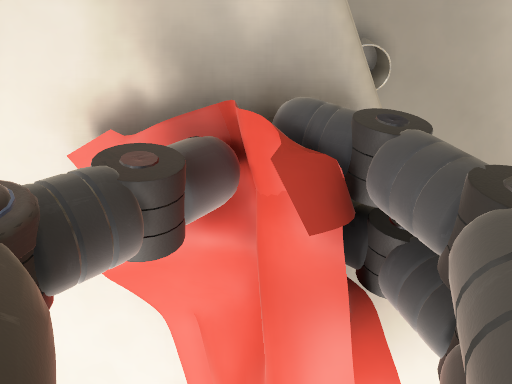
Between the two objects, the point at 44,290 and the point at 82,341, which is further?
the point at 82,341

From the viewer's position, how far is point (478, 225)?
0.276ft

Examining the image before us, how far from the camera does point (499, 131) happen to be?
39.75 inches

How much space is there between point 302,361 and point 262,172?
0.057 m

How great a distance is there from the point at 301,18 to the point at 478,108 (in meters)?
0.957

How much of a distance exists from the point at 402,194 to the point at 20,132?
0.460 ft

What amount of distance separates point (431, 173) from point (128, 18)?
0.110 meters

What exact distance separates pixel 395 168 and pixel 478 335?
0.166 feet

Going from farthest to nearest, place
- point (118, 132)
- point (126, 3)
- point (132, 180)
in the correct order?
point (118, 132) > point (126, 3) > point (132, 180)

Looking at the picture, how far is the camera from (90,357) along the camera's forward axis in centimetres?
22.9

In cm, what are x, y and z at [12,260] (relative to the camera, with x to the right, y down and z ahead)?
(-4.3, 1.2, 8.3)

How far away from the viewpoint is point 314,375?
5.33 inches

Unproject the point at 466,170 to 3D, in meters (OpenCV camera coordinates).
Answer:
(0.045, -0.005, 0.098)

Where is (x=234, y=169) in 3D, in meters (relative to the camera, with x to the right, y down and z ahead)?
(-0.006, -0.007, 0.139)

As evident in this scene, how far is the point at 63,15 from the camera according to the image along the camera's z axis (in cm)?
15.3

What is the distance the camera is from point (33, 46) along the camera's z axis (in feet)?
0.519

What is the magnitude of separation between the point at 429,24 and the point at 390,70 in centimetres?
14.4

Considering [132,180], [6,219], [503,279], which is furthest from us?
[132,180]

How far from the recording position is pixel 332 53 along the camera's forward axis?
0.159 meters

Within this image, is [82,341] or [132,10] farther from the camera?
[82,341]

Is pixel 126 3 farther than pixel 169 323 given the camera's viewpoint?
No

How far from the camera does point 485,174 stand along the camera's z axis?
9.5cm

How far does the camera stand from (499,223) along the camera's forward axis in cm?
8.1
